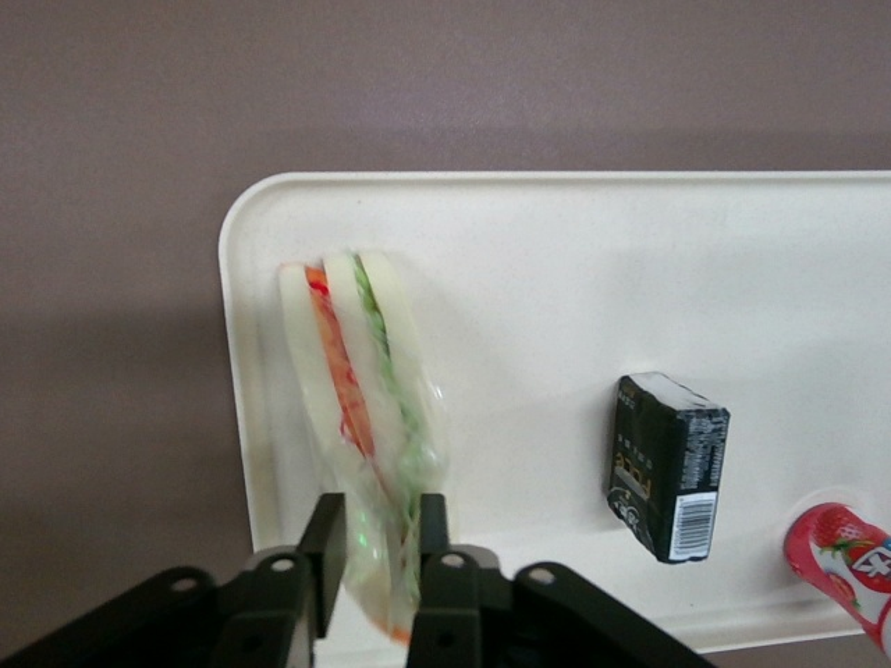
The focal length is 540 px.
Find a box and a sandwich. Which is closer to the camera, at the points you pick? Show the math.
Box: at (668, 466), depth: about 23.2 cm
Sandwich: at (365, 377), depth: about 19.0 cm
Comparison: 19.0 < 23.2
Answer: sandwich
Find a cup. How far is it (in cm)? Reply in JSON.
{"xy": [842, 550], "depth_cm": 28.4}
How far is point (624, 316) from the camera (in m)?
0.27
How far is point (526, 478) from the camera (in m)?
0.28
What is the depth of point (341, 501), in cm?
15.2
